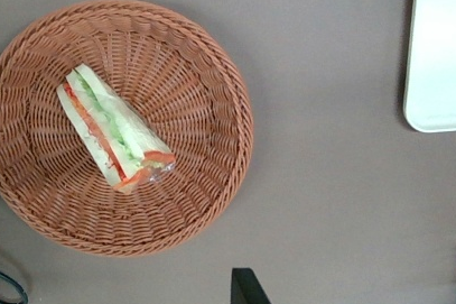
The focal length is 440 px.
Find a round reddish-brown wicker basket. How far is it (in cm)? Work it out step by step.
Location: (30, 185)
Edge pixels: (115, 0), (115, 255)
Size in the image = 255 - 0 = 255 px
True size ≈ 29.2 cm
Depth = focal length * true size / size in the image = 440 * 29.2 / 255 = 50.4 cm
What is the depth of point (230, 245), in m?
0.577
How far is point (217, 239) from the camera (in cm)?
57.4
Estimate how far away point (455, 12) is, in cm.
50.2
